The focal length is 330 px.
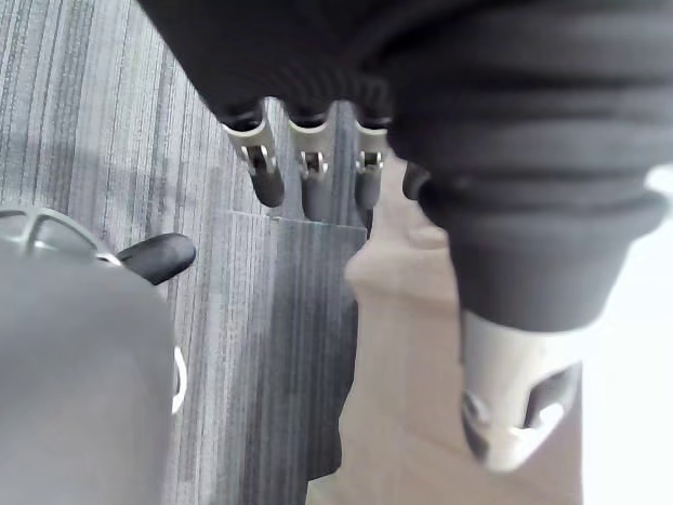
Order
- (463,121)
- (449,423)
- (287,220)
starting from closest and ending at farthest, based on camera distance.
(463,121) < (449,423) < (287,220)

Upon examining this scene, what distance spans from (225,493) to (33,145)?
2.050 ft

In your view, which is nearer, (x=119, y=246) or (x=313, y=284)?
(x=119, y=246)

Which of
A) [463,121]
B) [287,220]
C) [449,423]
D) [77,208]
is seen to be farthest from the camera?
[287,220]

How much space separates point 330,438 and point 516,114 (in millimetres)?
756

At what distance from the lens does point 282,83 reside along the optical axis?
77 millimetres

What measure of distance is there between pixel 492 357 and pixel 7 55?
2.256ft

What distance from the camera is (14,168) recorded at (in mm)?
463

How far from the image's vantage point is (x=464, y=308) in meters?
0.069

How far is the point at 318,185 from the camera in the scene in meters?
0.164

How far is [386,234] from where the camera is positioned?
395 mm

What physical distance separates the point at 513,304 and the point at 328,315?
2.101 ft

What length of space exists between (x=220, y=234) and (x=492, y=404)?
572mm

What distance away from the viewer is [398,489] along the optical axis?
0.354m

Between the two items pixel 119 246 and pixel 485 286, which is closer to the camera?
pixel 485 286

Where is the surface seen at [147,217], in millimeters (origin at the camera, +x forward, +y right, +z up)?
(535, -299, 54)

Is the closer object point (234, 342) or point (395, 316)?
point (395, 316)

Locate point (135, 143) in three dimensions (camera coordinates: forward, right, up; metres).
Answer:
(0.531, -0.312, 0.170)

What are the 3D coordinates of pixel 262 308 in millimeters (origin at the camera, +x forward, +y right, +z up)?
(620, -139, -106)

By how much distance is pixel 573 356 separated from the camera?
63 mm

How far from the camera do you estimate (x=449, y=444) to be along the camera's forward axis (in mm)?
304

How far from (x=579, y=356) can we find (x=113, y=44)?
0.689 m

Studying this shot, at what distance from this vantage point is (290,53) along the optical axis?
66 mm
